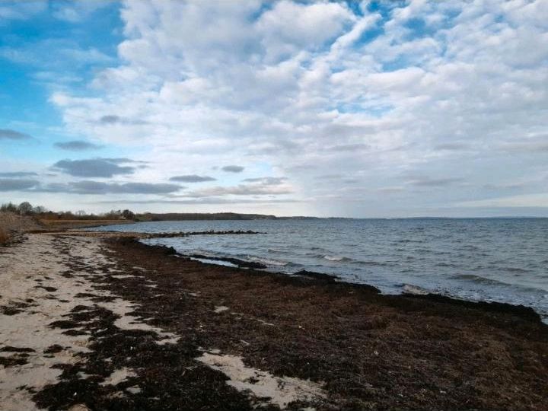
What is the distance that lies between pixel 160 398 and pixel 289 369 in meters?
2.25

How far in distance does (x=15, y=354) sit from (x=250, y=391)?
156 inches

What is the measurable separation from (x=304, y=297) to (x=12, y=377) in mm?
9502

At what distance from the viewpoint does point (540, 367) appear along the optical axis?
7266 millimetres

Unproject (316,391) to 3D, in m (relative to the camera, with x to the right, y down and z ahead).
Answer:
(0.64, 2.82, 5.39)

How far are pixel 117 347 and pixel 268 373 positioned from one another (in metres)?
2.81

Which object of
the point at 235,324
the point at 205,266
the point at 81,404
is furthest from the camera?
the point at 205,266

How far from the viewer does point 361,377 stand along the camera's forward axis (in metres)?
6.03

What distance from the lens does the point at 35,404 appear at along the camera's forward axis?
4.42 metres

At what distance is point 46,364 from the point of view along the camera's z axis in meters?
5.58

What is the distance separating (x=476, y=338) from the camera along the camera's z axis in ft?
29.4

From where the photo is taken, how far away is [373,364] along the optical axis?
6719mm

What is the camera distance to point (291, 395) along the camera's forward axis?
5176mm

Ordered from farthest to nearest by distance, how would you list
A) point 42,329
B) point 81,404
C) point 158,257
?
1. point 158,257
2. point 42,329
3. point 81,404

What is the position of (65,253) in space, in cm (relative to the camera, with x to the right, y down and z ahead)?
(-1399, 325, 2389)

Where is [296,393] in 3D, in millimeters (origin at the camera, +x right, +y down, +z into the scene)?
(332, 2777, 5262)

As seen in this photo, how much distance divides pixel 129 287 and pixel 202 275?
532 centimetres

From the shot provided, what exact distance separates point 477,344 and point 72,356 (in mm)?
8606

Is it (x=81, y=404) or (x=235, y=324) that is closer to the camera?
(x=81, y=404)

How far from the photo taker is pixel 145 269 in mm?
19812

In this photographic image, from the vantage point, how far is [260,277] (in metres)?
17.8

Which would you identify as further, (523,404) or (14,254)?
(14,254)

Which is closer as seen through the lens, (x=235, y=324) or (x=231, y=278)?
(x=235, y=324)
